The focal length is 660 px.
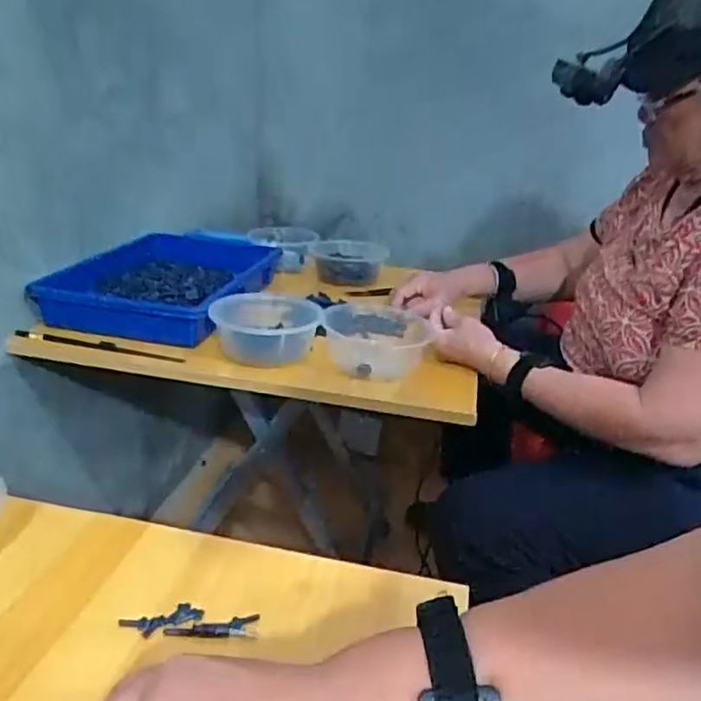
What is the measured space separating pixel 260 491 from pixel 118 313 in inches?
25.32

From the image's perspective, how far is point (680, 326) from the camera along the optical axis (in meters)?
0.67

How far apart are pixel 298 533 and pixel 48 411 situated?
0.62 m

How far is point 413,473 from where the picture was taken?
1.14 meters

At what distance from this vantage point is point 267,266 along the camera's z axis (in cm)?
100.2

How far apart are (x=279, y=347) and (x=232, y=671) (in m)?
0.56

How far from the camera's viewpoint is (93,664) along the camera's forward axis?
0.39m

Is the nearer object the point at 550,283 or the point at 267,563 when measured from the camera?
the point at 267,563

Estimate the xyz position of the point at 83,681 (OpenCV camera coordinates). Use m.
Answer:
(-0.153, 0.190, 0.378)

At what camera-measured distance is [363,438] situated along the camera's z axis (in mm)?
1096

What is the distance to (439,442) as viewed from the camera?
1.13 m

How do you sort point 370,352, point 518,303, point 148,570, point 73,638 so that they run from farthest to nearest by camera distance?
point 518,303 → point 370,352 → point 148,570 → point 73,638

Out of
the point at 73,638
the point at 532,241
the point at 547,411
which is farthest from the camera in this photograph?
the point at 532,241

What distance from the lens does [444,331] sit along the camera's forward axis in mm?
842

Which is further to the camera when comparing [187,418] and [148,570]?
[187,418]

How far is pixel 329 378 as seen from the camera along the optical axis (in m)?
0.79

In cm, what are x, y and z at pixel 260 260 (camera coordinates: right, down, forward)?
(-14.0, -13.9, 102.1)

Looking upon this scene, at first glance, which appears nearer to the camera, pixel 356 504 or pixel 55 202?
pixel 55 202

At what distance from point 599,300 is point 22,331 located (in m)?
0.71

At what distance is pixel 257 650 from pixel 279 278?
2.368 feet

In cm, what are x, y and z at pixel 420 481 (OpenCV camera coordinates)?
(12.2, 23.0, 115.2)

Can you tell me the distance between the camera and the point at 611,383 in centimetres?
74.4

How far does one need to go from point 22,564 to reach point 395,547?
81.1cm
